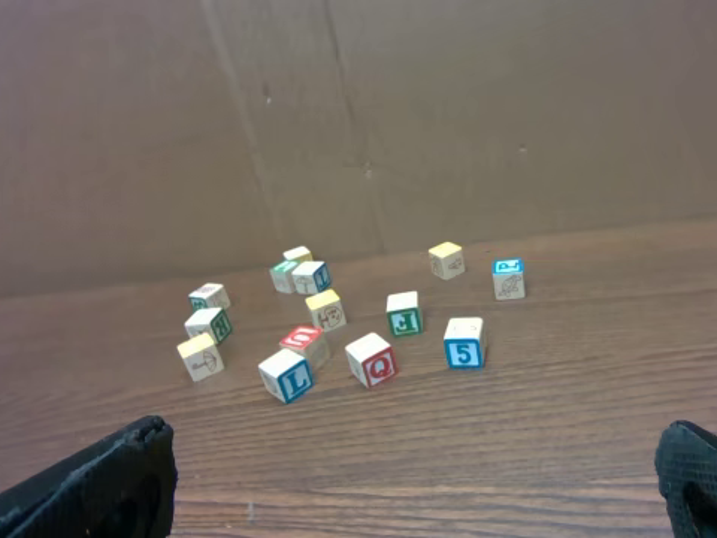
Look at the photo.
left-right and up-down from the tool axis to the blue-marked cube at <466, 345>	3.0 centimetres right and 15.1 centimetres down
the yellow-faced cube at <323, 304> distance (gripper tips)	40.7 centimetres
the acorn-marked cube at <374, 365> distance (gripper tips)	31.1 centimetres
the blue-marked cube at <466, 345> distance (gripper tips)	30.3 centimetres
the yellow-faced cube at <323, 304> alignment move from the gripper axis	10.7 centimetres left and 16.5 centimetres down
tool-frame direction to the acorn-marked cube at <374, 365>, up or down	down
